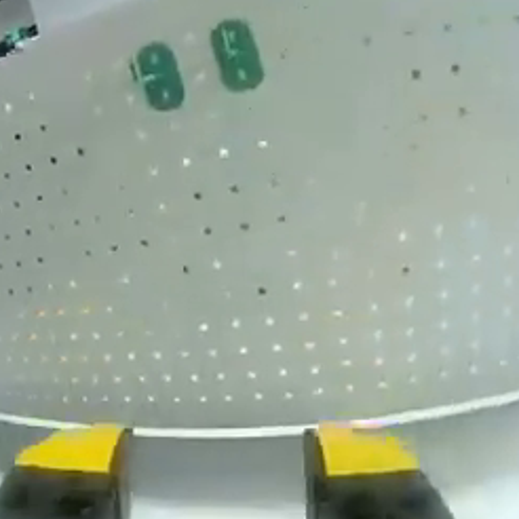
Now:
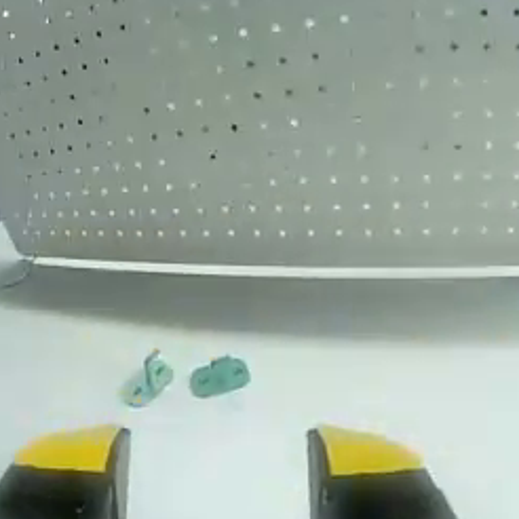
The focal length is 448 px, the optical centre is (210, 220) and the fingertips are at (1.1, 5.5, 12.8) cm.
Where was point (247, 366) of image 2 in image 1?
out of view
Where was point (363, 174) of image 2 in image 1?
[309, 310]
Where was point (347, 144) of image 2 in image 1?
[290, 281]
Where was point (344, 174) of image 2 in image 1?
[290, 313]
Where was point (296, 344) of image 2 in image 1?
[256, 510]
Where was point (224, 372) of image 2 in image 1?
out of view
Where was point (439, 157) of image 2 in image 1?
[388, 281]
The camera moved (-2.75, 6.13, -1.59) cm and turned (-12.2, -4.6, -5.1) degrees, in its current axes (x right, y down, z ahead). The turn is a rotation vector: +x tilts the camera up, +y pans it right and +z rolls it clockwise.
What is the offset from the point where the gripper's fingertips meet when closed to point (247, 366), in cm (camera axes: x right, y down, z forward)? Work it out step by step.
Same point in image 1: out of view, so can't triangulate
Depth ≈ 32.7 cm
Right of the camera ≈ 2.8 cm
Down from the camera ≈ 11.1 cm
Offset = (right, down, depth) - fingertips = (2.8, 11.1, 32.7) - (1.1, 5.5, 12.8) = (1.7, 5.6, 19.9) cm
Between the fingers? no
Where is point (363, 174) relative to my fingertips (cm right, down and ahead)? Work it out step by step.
Same point in image 1: (309, 310)
Lens distortion: too large to triangulate
Depth ≈ 34.3 cm
Right of the camera ≈ 12.3 cm
Down from the camera ≈ -3.8 cm
Offset = (right, down, depth) - fingertips = (12.3, -3.8, 34.3) - (1.1, 5.5, 12.8) = (11.2, -9.3, 21.5) cm
Between the fingers? no
